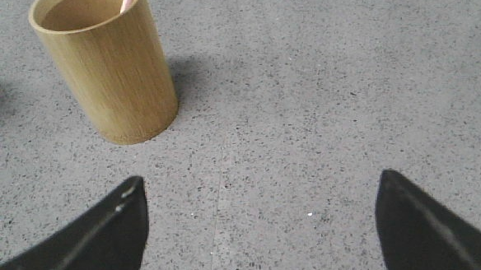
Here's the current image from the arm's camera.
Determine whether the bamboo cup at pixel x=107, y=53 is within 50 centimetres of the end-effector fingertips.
yes
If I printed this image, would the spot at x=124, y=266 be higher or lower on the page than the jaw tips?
lower
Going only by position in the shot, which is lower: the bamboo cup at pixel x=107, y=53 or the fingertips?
the fingertips
